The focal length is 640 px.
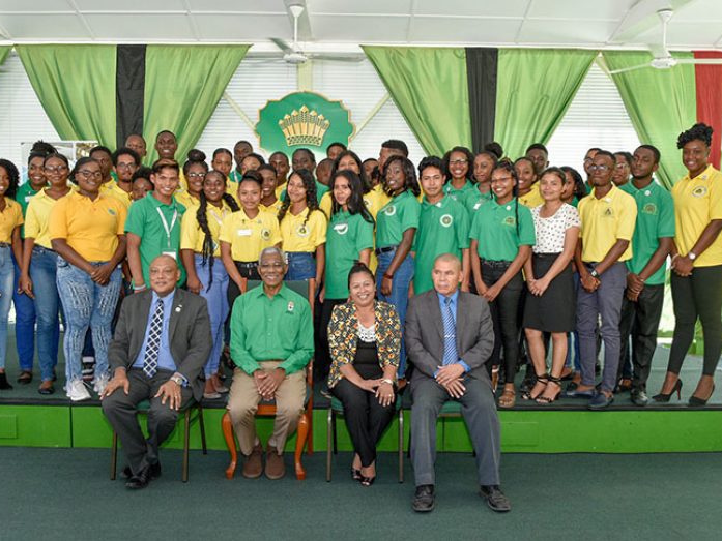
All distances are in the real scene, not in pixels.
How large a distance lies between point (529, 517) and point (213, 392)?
188cm

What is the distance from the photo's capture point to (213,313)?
3785mm

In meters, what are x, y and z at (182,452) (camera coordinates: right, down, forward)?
(-1.01, 1.04, 3.62)

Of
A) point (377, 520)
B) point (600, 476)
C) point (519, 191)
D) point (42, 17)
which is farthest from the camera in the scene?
point (42, 17)

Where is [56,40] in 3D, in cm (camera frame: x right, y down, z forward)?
(-311, -235, 648)

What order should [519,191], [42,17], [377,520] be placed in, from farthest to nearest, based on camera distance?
[42,17]
[519,191]
[377,520]

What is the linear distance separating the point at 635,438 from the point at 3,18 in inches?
254

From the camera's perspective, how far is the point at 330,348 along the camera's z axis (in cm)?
333

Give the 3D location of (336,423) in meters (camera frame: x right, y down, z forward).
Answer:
(-0.14, 0.88, 3.67)

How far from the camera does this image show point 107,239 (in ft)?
12.1

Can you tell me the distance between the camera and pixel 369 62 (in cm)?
664

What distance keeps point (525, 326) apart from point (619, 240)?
2.34 feet

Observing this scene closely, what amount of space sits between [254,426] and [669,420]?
2.39m

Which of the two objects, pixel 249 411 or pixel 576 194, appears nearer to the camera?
pixel 249 411

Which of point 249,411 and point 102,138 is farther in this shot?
point 102,138

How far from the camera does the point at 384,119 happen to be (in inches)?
264

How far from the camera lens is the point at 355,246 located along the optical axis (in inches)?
149

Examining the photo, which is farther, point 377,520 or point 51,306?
point 51,306

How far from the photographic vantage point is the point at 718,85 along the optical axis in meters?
6.58

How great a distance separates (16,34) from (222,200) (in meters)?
4.00

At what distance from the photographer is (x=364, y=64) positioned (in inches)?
262

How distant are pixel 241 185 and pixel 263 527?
1.88m

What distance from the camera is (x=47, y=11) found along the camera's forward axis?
594 cm
